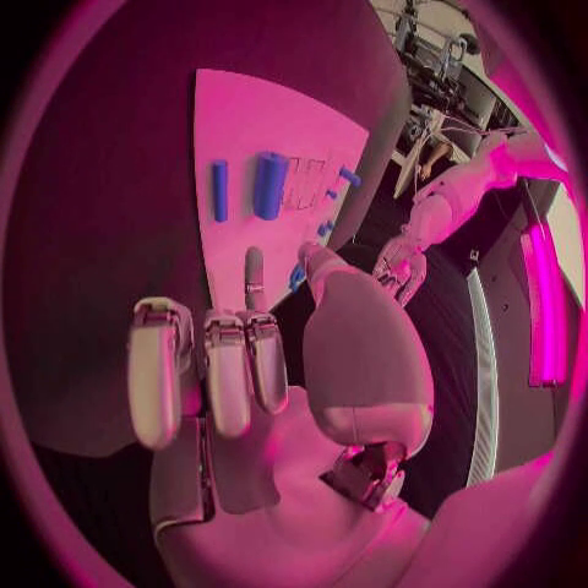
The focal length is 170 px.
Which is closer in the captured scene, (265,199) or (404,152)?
(265,199)

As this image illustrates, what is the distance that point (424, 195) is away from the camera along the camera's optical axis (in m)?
0.297

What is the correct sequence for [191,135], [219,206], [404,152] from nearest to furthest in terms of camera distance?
1. [191,135]
2. [219,206]
3. [404,152]

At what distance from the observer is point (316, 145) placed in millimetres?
210

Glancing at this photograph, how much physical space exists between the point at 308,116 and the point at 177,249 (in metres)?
0.206

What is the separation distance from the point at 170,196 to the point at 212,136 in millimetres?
56

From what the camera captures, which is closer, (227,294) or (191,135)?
(191,135)

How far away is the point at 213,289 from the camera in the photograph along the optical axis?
0.230 m

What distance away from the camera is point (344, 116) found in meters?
0.212

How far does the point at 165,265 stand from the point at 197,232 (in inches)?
1.78

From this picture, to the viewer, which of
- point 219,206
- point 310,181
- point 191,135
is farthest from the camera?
point 310,181

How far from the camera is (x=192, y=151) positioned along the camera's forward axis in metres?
0.107

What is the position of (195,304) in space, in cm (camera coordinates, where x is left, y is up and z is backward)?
(13.6, -1.4, -21.4)

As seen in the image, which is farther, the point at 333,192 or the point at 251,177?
the point at 333,192

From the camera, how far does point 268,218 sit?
0.629 feet

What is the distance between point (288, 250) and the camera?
0.339 metres

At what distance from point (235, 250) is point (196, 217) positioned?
0.078 meters

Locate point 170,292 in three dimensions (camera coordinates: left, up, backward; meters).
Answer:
(0.143, 0.000, -0.168)

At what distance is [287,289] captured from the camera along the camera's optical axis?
1.499ft

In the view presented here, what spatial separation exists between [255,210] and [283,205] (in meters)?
0.065

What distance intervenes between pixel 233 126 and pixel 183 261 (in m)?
0.125

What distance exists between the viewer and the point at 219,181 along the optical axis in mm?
127

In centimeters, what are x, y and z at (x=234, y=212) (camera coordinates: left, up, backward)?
(6.6, 7.7, -18.3)
